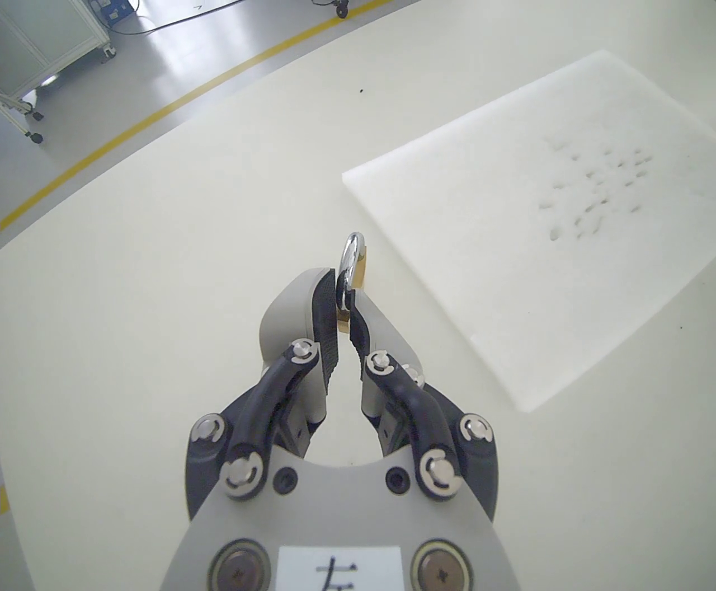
Check which of the spot at (x=97, y=73) and the white table seen at (x=168, y=252) is farther from the camera.
the spot at (x=97, y=73)

Give the 3D distance separating the spot at (x=543, y=520) and the white table seen at (x=168, y=252). Round it.
12 inches

Distance of the spot at (x=194, y=369) from the lens? Round it.
7 inches

Distance of the spot at (x=414, y=185) from the lens? Round it.
8 inches

The spot at (x=407, y=459): more than 5 inches from the lens or not? Return a boolean.
false

How much further from the lens than the spot at (x=543, y=520) is the spot at (x=323, y=230)? Round it.
3 inches

Need depth of the spot at (x=515, y=357) from the camera. Round it.
6 inches

Judging from the image, how far is the spot at (x=414, y=185) from the spot at (x=323, y=230)? Round it.
3 inches

